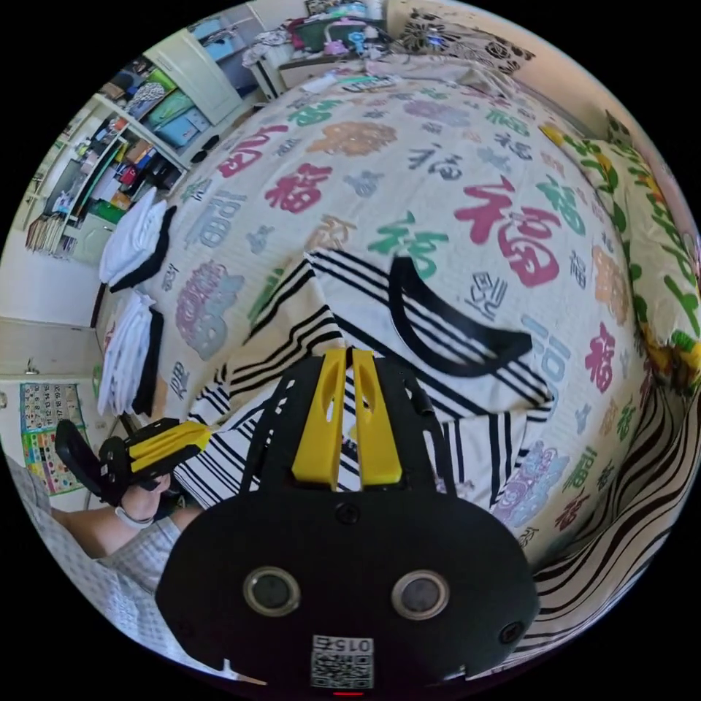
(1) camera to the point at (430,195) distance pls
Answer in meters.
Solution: 0.30 m
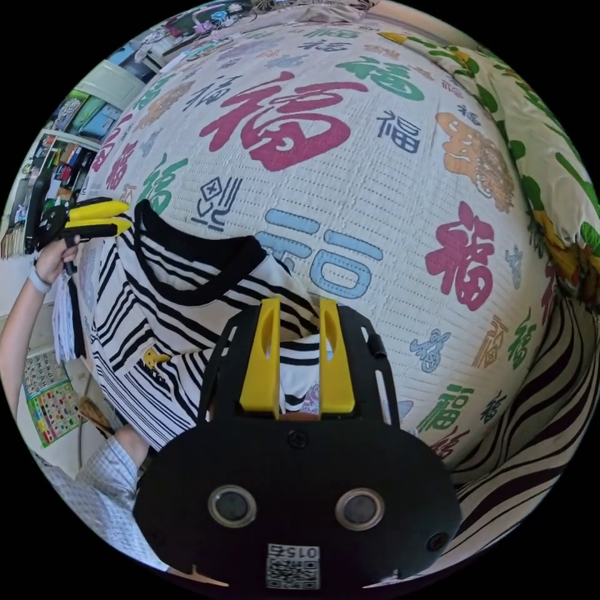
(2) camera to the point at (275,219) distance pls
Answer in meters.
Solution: 0.20 m
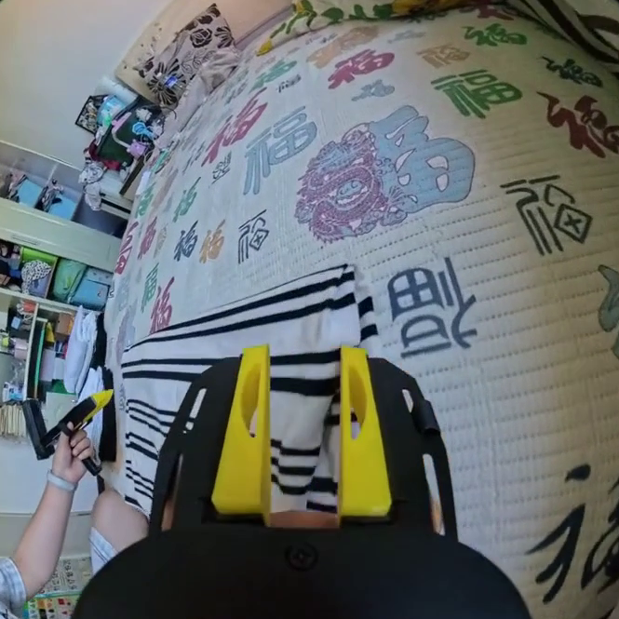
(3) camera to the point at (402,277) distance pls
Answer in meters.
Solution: 0.23 m
